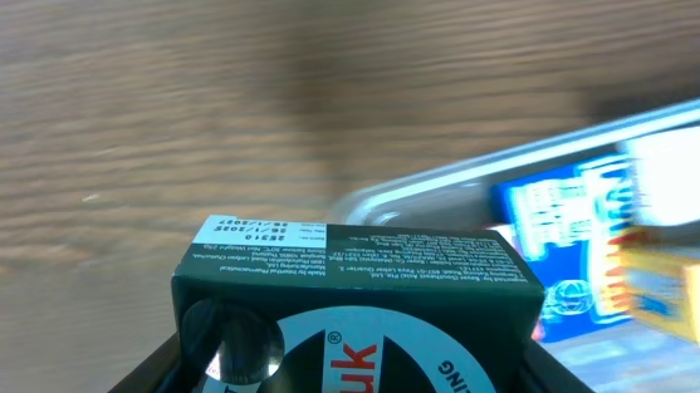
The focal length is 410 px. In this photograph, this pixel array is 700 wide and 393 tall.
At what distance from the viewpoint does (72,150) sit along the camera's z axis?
0.272 metres

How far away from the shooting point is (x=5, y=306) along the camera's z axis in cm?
26.6

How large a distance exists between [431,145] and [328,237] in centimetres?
21.6

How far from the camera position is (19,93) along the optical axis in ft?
0.891

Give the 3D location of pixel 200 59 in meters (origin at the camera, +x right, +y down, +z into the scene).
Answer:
(-0.103, -0.095, 0.277)

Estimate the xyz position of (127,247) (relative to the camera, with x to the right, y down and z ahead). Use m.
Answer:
(-0.152, 0.035, 0.271)

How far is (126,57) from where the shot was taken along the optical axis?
27.5 centimetres

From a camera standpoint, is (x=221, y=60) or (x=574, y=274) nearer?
(x=574, y=274)

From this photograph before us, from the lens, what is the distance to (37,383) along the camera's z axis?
265mm

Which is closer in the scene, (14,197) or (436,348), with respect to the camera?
(436,348)

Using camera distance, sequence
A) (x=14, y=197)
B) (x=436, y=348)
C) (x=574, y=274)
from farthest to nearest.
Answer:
1. (x=14, y=197)
2. (x=574, y=274)
3. (x=436, y=348)

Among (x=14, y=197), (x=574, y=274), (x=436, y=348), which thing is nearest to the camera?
(x=436, y=348)

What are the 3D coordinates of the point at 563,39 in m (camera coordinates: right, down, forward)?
(0.148, -0.109, 0.288)

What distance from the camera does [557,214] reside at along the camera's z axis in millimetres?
248

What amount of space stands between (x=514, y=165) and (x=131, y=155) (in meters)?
0.262

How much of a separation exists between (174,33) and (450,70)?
19.3 cm

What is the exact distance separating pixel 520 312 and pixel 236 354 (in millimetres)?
47

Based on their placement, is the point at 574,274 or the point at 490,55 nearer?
the point at 574,274

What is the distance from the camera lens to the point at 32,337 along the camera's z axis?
0.266m

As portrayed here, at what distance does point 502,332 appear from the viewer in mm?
68

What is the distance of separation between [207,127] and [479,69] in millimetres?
191

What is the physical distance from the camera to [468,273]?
0.232 ft

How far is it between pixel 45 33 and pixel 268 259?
31.1 cm
